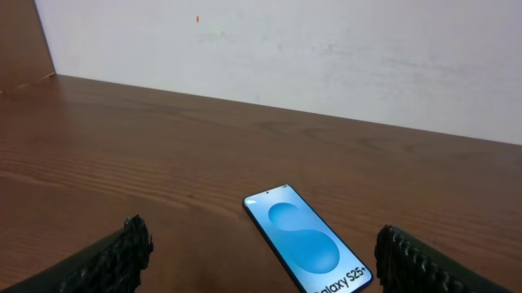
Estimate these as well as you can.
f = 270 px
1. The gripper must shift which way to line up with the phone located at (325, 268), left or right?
Compared with the jaws, the phone located at (325, 268) is off to the right.
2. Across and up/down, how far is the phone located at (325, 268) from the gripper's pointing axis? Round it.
In gripper coordinates, pointing the fingers straight at the phone located at (325, 268) calls for a shift of 0.06 metres to the right and 0.15 metres down.
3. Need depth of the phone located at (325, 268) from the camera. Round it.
The range from the camera to the phone located at (325, 268) is 0.26 metres.
